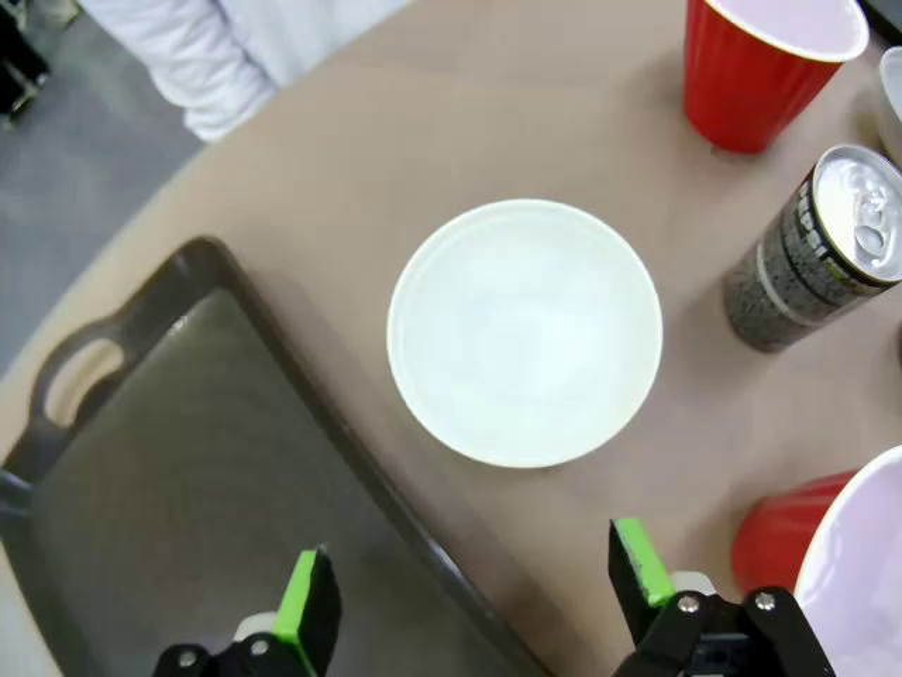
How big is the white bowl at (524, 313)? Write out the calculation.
Actual size: about 10.9 cm
Edges: (388, 332), (661, 332)
Size in pixels = 661 - 388 = 273 px
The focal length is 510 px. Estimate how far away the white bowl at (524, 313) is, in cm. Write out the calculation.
Depth = focal length * actual size / size in pixels = 510 * 10.9 / 273 = 20.4 cm
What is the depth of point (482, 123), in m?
0.279
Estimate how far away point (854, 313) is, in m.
0.220
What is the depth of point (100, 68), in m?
1.459
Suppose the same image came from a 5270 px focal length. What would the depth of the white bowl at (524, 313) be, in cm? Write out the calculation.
Depth = focal length * actual size / size in pixels = 5270 * 10.9 / 273 = 210.4 cm
